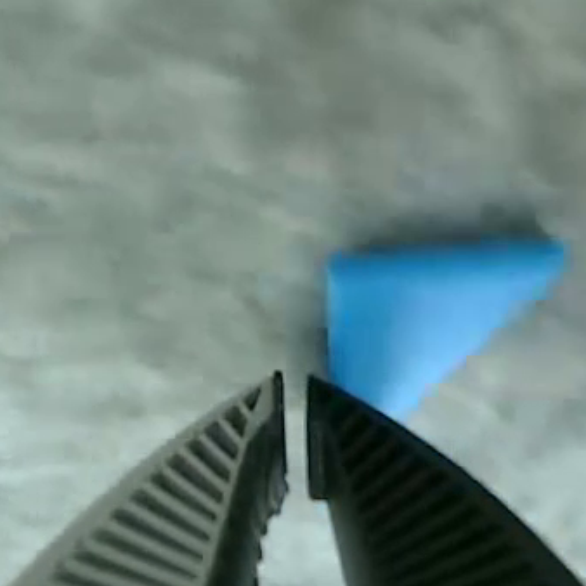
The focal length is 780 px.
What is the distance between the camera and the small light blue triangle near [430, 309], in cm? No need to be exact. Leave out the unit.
12
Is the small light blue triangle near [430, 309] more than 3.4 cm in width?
no
